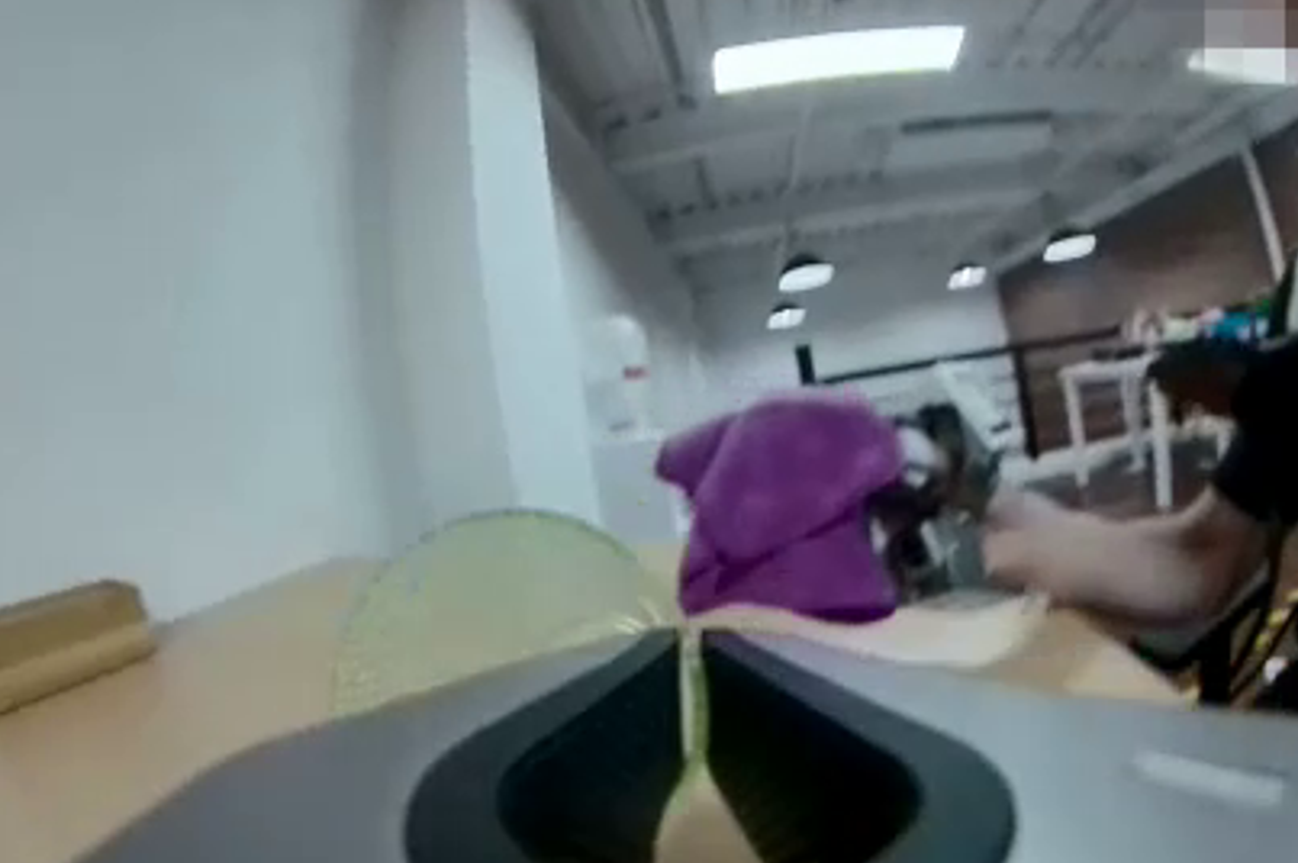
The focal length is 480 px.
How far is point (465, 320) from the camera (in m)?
1.040
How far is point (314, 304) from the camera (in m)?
0.825
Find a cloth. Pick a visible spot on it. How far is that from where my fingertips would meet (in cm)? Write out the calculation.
Where the fingertips would meet: pixel (695, 618), depth ≈ 11.0 cm
Cloth: pixel (777, 481), depth ≈ 21.9 cm
Ahead = object depth − fingertip depth = 21.9 − 11.0 = 10.9 cm
Right of the fingertips ≈ 4.5 cm
Down from the fingertips ≈ -1.4 cm
Straight-line distance = √(ahead² + right² + down²) = √(10.9² + 4.5² + (-1.4)²) = 11.9 cm
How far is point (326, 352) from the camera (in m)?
0.847
